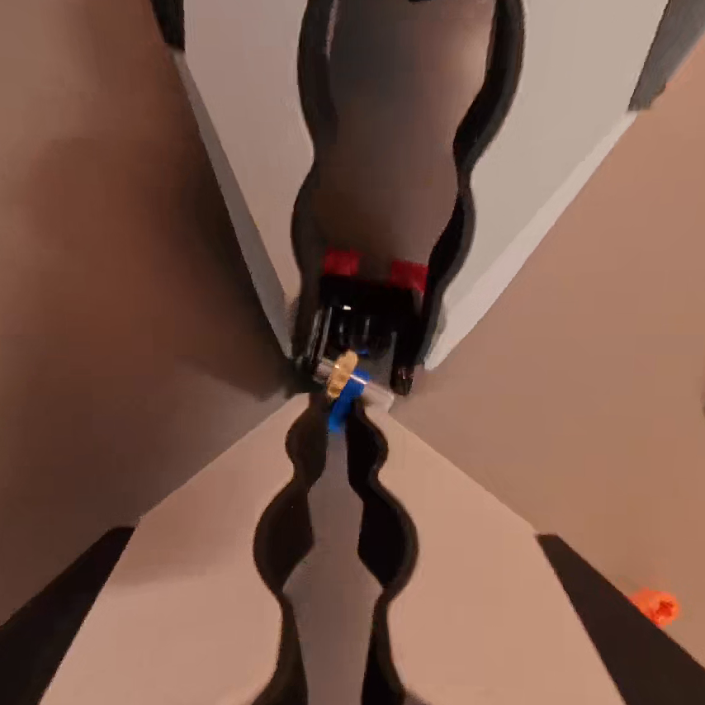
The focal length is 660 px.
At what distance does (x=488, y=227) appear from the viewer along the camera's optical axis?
119 mm

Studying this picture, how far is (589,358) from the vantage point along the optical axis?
6.67 inches

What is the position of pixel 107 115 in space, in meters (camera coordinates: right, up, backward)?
(-0.053, 0.049, -0.154)

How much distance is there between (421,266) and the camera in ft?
0.51

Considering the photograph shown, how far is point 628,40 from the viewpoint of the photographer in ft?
0.34

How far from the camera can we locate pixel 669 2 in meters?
0.10

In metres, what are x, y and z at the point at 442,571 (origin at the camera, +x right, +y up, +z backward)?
(0.012, -0.029, -0.083)

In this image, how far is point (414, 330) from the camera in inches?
5.89

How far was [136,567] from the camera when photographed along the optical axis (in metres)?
0.08

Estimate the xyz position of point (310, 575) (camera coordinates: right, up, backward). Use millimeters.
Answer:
(-9, -52, -145)

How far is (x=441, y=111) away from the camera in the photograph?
6.79 inches

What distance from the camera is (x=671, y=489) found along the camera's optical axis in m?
0.17
